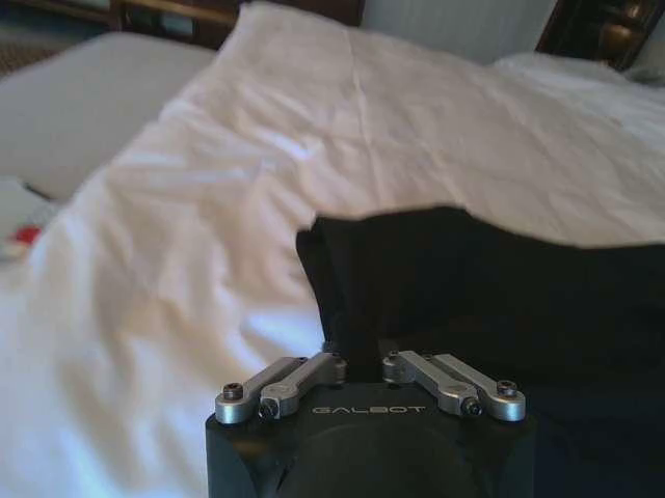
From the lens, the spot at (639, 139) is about 105 cm away.
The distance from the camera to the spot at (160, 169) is 42 cm.
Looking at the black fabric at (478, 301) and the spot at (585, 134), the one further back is the spot at (585, 134).
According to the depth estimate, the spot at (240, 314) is 29 cm from the camera.
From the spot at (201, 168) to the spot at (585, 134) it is 89 cm.
